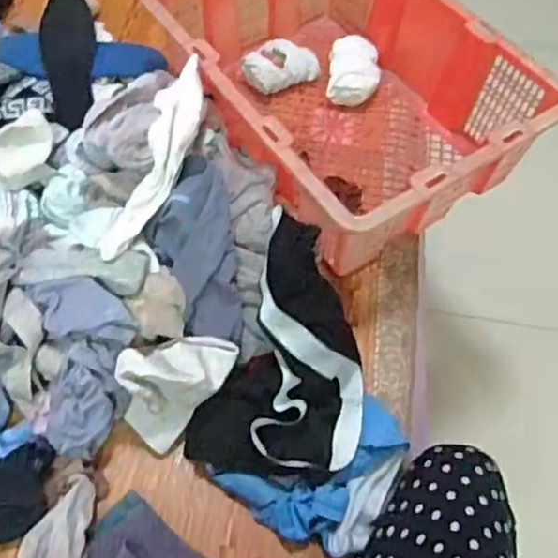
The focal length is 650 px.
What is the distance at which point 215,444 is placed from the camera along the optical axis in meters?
0.673

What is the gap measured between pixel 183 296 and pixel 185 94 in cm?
22.5

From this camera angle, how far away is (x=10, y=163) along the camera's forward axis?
2.465ft

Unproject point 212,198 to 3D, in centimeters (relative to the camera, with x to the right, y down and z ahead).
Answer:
(-6.8, -8.3, 65.2)

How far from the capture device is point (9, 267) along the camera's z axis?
0.631 meters

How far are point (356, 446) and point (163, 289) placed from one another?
243 mm

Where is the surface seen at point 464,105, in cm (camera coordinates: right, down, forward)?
(25.1, -23.5, 86.1)

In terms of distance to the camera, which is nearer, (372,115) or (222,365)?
(222,365)

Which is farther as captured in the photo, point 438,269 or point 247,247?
point 438,269

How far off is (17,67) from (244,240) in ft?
1.440

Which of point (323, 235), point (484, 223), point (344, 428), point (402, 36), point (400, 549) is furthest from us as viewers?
point (484, 223)

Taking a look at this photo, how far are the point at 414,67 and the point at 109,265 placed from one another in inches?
20.81

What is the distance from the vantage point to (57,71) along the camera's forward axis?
85.7 centimetres

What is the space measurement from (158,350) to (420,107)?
53.3 centimetres

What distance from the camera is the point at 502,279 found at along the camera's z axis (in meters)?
1.768

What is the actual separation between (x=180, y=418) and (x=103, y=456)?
86 millimetres

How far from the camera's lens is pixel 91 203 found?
75.4 cm

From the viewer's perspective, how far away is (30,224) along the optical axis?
2.457ft

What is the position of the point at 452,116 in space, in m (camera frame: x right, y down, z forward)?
(0.241, -0.226, 0.886)

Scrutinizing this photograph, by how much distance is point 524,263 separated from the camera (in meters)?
1.708

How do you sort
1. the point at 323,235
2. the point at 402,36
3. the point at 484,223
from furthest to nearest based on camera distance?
the point at 484,223, the point at 402,36, the point at 323,235

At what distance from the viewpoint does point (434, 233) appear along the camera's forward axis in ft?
6.255

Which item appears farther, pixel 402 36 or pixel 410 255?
pixel 402 36
